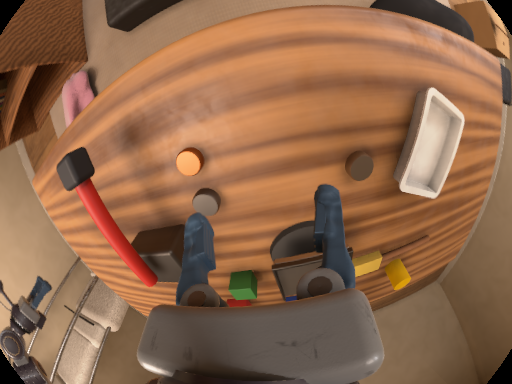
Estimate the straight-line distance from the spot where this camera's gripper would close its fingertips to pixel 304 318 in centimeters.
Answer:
8.8

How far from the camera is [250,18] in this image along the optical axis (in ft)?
0.492

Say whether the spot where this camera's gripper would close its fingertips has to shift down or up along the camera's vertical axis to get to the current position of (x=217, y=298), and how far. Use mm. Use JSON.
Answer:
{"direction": "down", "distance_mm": 31}

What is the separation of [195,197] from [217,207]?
37 mm

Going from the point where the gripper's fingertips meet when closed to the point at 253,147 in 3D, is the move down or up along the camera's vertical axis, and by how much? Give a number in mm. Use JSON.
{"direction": "up", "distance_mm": 74}

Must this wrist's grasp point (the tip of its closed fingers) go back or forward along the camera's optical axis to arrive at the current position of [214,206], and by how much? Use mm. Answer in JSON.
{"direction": "forward", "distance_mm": 146}

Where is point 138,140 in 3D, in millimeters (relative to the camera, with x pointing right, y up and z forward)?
(-183, 80, 232)

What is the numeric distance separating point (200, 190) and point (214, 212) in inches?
1.59

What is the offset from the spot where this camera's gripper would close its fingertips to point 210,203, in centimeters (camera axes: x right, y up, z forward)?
(-7.2, -0.4, 14.4)

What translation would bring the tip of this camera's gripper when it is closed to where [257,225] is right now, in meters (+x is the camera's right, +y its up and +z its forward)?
(0.000, -0.044, 0.185)

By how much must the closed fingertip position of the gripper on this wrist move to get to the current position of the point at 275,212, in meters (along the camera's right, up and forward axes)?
(0.029, -0.020, 0.170)

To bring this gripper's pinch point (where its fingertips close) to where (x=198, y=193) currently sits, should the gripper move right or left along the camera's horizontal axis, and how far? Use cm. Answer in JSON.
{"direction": "left", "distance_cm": 8.9}

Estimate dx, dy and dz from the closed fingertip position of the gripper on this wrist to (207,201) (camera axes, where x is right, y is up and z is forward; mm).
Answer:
(-76, -1, 142)

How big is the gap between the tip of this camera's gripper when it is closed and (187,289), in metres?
0.070

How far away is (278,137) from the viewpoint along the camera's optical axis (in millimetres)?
231

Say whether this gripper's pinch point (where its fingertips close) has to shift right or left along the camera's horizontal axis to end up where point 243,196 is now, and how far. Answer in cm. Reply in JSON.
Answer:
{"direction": "left", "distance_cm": 2.2}

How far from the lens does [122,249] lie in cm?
20.6

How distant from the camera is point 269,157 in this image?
0.246 meters

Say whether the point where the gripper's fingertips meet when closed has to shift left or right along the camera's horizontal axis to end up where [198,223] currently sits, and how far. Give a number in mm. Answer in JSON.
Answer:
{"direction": "left", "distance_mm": 40}

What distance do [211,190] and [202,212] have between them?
0.039 meters
